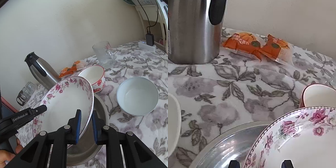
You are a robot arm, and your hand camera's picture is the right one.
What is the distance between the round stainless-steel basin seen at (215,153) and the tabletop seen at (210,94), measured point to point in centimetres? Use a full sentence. The round stainless-steel basin seen at (215,153) and the tabletop seen at (210,94) sit about 14.6 centimeters from each other.
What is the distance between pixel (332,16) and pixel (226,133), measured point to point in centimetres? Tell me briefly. Pixel (332,16) and pixel (226,133) sit about 49.5 centimeters from each other.
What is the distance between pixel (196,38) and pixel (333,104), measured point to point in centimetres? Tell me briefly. Pixel (196,38) and pixel (333,104) sit about 29.6 centimeters from each other.
